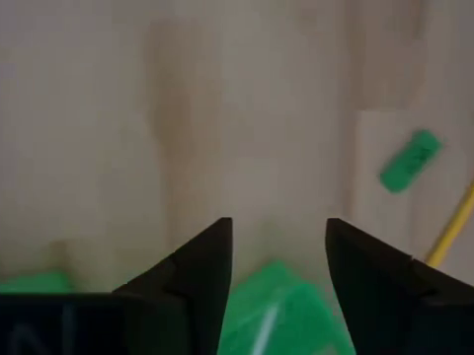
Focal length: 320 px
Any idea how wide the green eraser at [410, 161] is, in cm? Around 2.3 cm.
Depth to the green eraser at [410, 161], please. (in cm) Around 23.8 cm.
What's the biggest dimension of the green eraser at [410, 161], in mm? Around 52 mm.
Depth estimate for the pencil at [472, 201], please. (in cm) Around 25.4 cm.
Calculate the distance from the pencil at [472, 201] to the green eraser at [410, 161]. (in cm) Around 6.8 cm.
